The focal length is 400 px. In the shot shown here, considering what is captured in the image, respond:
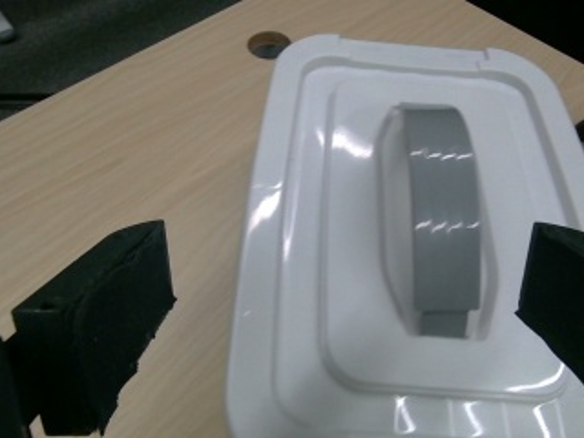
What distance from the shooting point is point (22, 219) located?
1.082 feet

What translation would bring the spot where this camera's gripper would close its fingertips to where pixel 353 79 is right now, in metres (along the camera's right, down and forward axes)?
(0.023, -0.095, 0.133)

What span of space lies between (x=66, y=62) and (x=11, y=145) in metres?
1.211

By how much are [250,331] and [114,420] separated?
0.524 feet

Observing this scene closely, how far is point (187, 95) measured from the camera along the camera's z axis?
1.326ft

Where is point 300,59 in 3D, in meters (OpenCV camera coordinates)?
(0.005, -0.097, 0.240)

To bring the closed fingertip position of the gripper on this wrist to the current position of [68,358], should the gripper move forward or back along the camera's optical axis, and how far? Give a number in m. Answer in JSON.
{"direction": "back", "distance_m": 0.052}

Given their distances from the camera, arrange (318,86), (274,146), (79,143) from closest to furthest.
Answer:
(274,146)
(318,86)
(79,143)

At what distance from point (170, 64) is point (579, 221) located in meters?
0.397

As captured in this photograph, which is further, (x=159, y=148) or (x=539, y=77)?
(x=159, y=148)

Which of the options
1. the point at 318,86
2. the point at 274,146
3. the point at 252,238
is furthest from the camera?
the point at 318,86

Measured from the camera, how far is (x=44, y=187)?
346 mm

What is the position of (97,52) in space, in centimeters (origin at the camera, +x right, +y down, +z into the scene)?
(-67.4, -58.1, 140.1)

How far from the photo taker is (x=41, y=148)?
0.368m

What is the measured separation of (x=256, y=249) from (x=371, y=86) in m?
0.133

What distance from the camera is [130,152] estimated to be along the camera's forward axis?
0.366 metres

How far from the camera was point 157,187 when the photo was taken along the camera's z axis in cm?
34.8

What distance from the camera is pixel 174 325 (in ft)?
0.942

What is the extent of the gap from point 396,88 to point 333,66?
0.042 metres

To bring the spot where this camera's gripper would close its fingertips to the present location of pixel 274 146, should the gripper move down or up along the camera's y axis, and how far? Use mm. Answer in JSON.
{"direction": "up", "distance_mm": 45}

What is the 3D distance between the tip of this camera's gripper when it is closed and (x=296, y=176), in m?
0.096

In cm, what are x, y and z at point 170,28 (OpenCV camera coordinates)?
(-44.7, -70.6, 148.1)

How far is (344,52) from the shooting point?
0.810ft

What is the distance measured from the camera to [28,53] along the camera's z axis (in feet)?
4.540

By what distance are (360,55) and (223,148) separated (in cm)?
16.6

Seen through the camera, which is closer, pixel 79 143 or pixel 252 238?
pixel 252 238

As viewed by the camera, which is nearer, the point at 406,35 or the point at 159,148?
the point at 159,148
